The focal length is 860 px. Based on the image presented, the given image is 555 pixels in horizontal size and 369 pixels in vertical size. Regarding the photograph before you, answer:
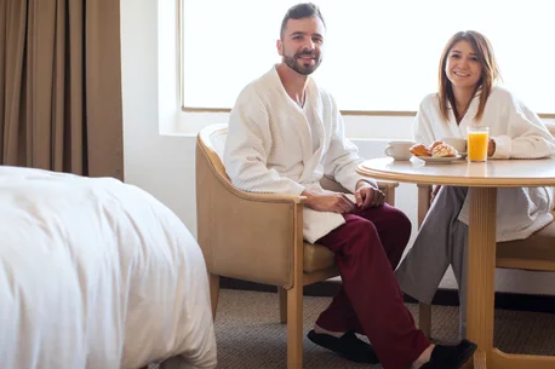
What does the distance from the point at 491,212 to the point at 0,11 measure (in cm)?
278

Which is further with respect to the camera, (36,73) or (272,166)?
(36,73)

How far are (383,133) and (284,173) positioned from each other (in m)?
1.07

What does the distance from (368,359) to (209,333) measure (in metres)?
0.80

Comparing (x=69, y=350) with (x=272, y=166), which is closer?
(x=69, y=350)

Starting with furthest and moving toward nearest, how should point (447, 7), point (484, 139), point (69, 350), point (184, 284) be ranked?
point (447, 7), point (484, 139), point (184, 284), point (69, 350)

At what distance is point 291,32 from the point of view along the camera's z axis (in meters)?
3.14

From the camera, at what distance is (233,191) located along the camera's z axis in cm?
300

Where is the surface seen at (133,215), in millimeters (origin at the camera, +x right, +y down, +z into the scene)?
(-380, 83, 2284)

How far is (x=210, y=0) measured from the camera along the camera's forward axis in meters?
4.33

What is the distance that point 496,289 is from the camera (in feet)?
12.7

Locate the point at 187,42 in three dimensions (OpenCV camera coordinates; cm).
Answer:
(-46, -72, 439)

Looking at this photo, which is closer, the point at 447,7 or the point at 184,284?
the point at 184,284

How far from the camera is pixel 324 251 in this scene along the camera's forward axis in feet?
9.65

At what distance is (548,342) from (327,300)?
3.53ft

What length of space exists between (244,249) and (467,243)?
809 millimetres

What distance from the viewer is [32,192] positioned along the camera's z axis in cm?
217

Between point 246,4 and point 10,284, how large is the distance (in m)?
2.80

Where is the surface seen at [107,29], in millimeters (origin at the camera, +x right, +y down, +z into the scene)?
(-833, -759, 4211)

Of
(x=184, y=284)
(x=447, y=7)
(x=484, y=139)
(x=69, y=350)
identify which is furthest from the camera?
(x=447, y=7)

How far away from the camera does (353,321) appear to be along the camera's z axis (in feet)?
10.3

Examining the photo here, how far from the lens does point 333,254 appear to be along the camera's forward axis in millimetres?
2996

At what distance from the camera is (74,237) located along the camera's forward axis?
2.02 m
